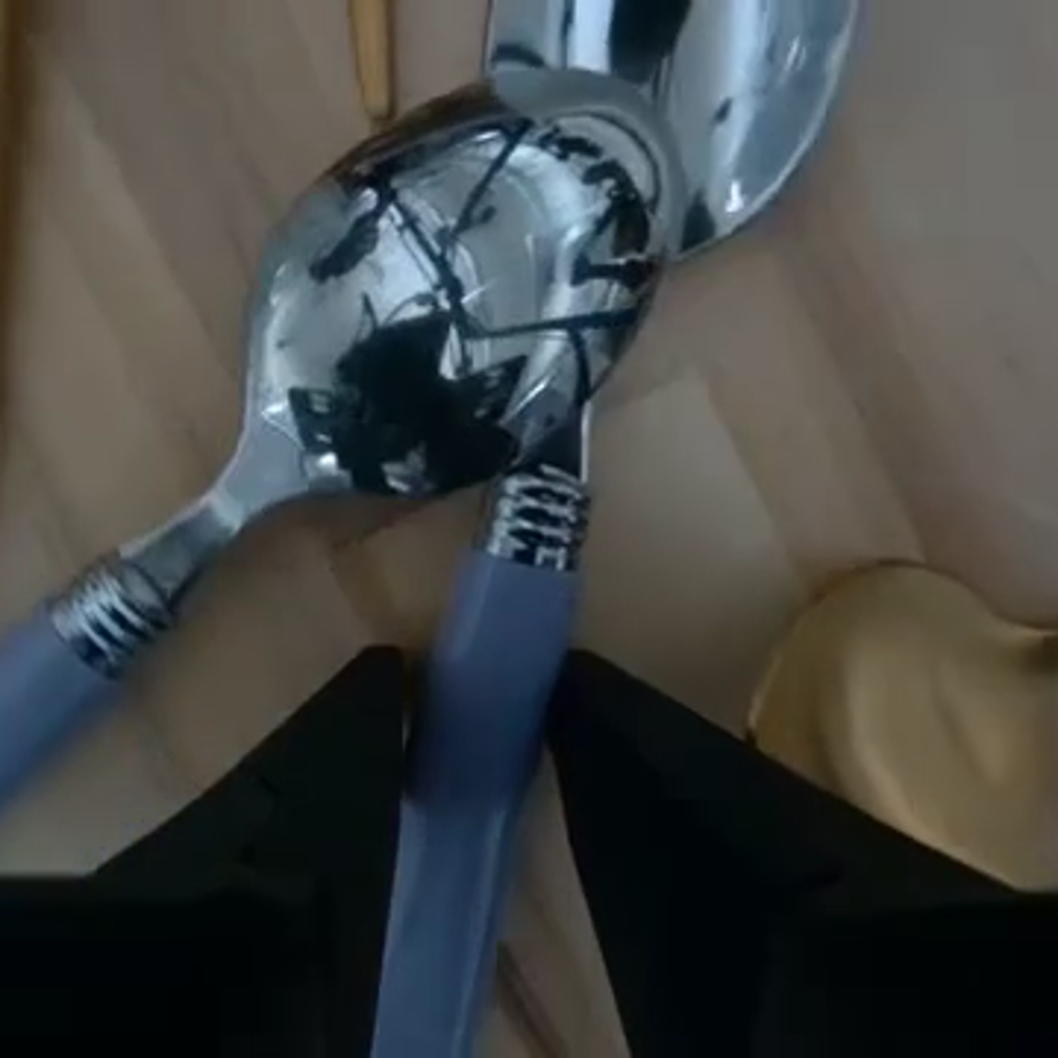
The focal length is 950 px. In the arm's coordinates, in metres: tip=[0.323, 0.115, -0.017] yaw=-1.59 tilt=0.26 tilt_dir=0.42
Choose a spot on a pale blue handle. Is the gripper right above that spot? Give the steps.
Pale blue handle: at (471, 768)
Where the gripper would land: (497, 703)
Gap right in the picture ≈ -0.002 m
Gap up in the picture ≈ -0.004 m
Picture right, in the arm's axes = (cos(yaw), sin(yaw)) = (cos(-1.59), sin(-1.59)) = (-0.019, -1.000)
Picture up, in the arm's axes = (-sin(yaw), cos(yaw)) = (1.000, -0.019)
Move = gap right × picture right + gap up × picture up = -0.002 × (-0.019, -1.000) + (-0.004) × (1.000, -0.019) = (-0.004, 0.002) m
New position = tip + move = (0.323, 0.115) + (-0.004, 0.002) = (0.319, 0.117) m
Distance to move = √((-0.004)² + 0.002²) = 0.004 m
Lined up (within 0.02 m)? 0.004 < 0.02, so yes
